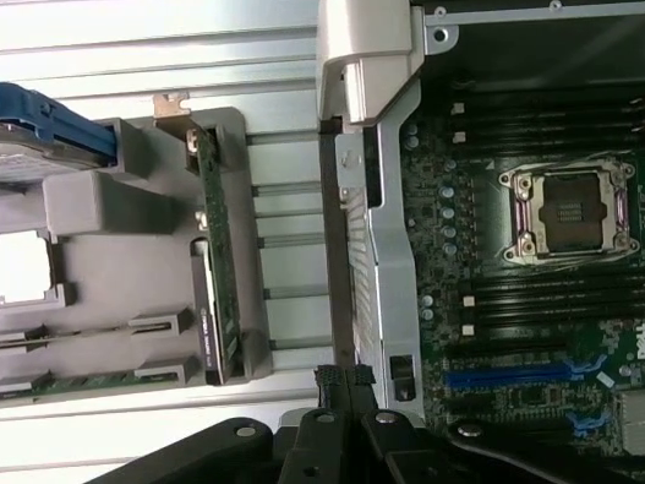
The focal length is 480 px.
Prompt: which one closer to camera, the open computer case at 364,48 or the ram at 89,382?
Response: The open computer case.

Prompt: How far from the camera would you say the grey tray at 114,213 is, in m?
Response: About 0.242 m.

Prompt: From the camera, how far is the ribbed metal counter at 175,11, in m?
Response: About 0.370 m.

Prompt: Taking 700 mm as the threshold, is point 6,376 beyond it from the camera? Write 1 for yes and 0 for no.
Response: 0

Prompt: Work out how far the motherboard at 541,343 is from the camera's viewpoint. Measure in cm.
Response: About 35.5 cm.

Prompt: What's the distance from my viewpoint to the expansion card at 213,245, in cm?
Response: About 29.1 cm.

